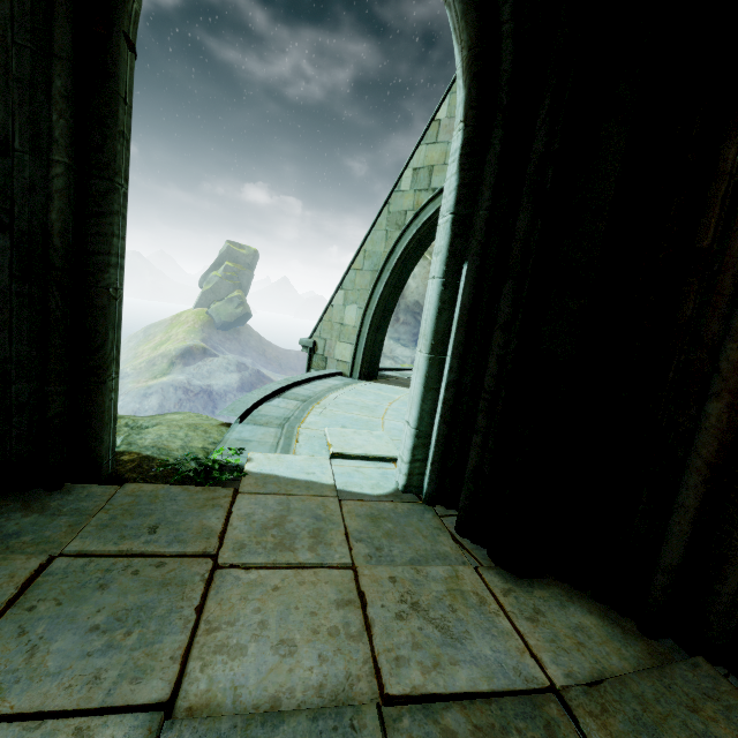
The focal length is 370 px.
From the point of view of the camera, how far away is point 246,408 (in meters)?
4.70

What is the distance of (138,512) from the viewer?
7.83 feet

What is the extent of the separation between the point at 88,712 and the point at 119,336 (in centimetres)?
231

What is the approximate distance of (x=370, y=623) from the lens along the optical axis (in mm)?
1838

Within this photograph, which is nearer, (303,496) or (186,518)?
(186,518)

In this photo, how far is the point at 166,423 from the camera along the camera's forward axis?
164 inches

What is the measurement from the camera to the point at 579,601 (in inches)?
87.4

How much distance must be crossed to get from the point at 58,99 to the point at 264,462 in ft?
9.41

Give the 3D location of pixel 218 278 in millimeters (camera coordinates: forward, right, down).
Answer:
(69938, -28521, -17157)

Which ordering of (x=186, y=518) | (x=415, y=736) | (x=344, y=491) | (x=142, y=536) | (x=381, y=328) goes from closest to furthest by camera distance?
(x=415, y=736)
(x=142, y=536)
(x=186, y=518)
(x=344, y=491)
(x=381, y=328)

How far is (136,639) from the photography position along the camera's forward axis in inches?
61.9

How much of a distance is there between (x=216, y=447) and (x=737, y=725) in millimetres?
3745

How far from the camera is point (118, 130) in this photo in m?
2.46

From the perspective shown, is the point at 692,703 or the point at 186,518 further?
the point at 186,518

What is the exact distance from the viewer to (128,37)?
242 centimetres

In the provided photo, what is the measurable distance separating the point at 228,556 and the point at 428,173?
7.29 metres

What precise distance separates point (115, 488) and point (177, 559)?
101cm

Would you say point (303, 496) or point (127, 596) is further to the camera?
point (303, 496)

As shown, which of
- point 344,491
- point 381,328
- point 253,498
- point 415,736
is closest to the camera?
point 415,736

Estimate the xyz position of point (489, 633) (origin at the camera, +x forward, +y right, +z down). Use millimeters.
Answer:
(1881, 614, 1349)

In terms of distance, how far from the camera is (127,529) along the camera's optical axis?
2.21 m

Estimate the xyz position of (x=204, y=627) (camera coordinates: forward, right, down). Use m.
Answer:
(1.70, -0.76, 1.19)

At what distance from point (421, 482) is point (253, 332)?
7331 cm
